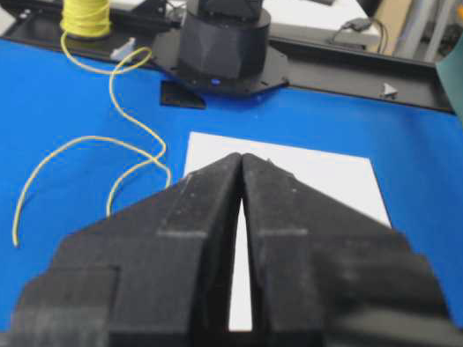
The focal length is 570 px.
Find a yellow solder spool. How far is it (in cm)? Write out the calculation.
Pixel: (87, 2)
Opposite edges: (62, 3), (109, 5)
Size in pixels = √((109 − 62)² + (5 − 3)²) = 47 px
True size ≈ 5.7 cm
Depth = focal length × true size ÷ size in pixels = 570 × 5.7 ÷ 47 = 69.1 cm
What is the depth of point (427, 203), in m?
0.57
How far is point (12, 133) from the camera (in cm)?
52.6
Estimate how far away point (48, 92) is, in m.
0.60
